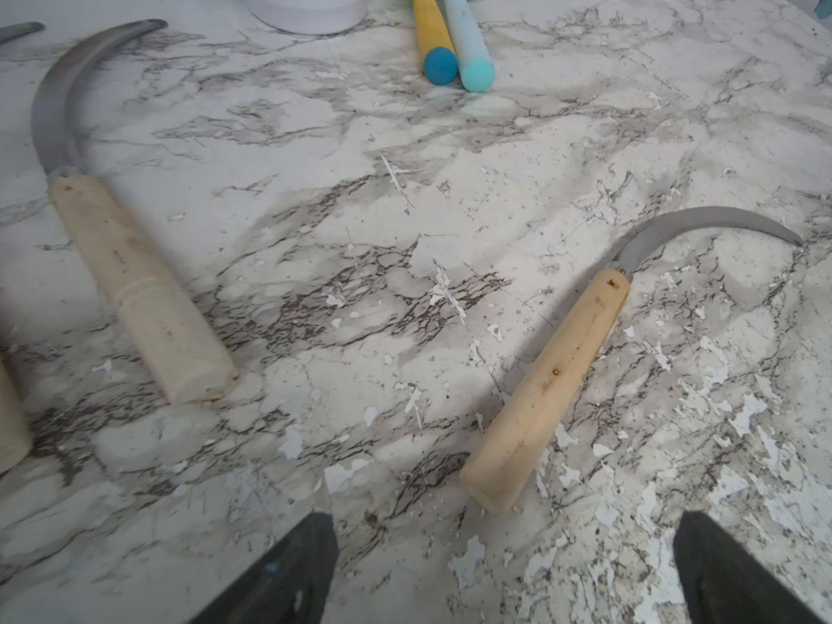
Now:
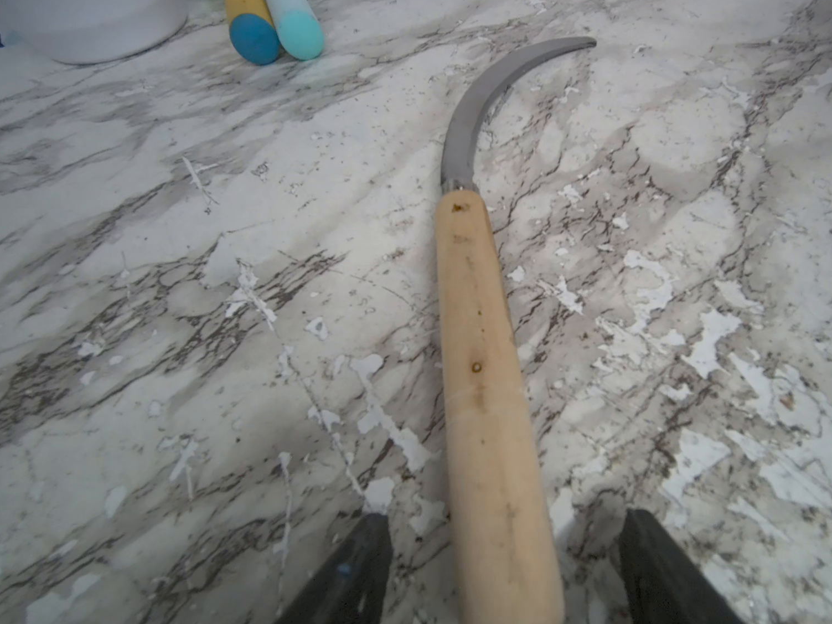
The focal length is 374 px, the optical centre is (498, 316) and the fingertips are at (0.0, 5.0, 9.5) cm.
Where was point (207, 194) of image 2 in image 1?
[404, 195]
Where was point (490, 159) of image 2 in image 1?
[614, 232]
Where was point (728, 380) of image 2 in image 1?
[754, 442]
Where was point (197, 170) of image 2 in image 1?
[394, 172]
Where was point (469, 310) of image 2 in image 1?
[599, 351]
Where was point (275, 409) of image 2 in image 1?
[471, 382]
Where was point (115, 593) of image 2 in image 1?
[380, 475]
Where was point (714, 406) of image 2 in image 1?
[744, 456]
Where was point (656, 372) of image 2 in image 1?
[712, 425]
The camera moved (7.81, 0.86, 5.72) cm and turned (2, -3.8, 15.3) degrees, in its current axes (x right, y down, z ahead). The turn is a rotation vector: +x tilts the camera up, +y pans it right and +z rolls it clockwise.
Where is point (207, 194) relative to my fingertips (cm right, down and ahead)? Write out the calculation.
In image 1: (404, 195)
Lens distortion: small
Without the rotation = (404, 195) rotated by (-2, 3.8, -15.3) degrees = (404, 236)
Parallax in x = 404 − 207 = 197 px
Pixels from centre = 404 − 498 = -94 px
Depth = (focal length × move right − pixels from centre × move ahead) ÷ parallax = (374 × 7.81 − (-94) × 5.72) ÷ 197 = (2920.94 − (-537.68)) ÷ 197 = 3458.62 ÷ 197 = 17.6 cm
Right of the camera ≈ -13.8 cm
Down from the camera ≈ -5.4 cm
Offset = (right, down, depth) − fingertips = (-13.8, -5.4, 17.6) − (0.0, 5.0, 9.5) = (-13.8, -10.4, 8.1) cm
Is that point where the fingertips would close? no
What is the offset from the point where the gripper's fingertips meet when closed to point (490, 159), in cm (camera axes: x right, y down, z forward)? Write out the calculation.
In image 1: (614, 232)
Lens distortion: small
Without the rotation = (614, 232) rotated by (-2, 3.8, -15.3) degrees = (615, 213)
Parallax in x = 615 − 490 = 125 px
Pixels from centre = 615 − 498 = 117 px
Depth = (focal length × move right − pixels from centre × move ahead) ÷ parallax = (374 × 7.81 − 117 × 5.72) ÷ 125 = (2920.94 − 669.24) ÷ 125 = 2251.7 ÷ 125 = 18.0 cm
Right of the camera ≈ -0.4 cm
Down from the camera ≈ -7.1 cm
Offset = (right, down, depth) − fingertips = (-0.4, -7.1, 18.0) − (0.0, 5.0, 9.5) = (-0.4, -12.1, 8.5) cm
Is that point where the fingertips would close? no
